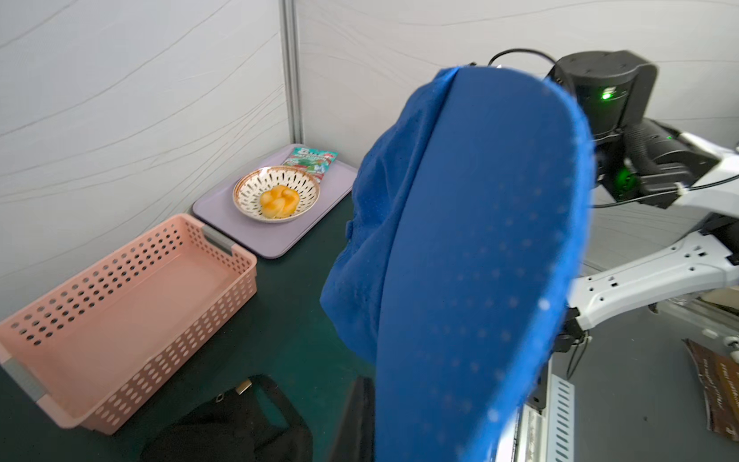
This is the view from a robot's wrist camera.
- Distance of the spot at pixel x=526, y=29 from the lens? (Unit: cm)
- About 54.2 cm
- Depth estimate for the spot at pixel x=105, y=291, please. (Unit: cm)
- About 52.3 cm
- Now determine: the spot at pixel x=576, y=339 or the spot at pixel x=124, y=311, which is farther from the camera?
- The spot at pixel x=124, y=311
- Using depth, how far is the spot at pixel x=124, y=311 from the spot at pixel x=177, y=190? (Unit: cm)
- About 25.7 cm
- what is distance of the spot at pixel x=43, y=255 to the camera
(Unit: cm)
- About 50.1 cm
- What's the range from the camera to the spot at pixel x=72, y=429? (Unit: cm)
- About 42.1 cm
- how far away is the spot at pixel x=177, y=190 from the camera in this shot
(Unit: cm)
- About 67.2 cm
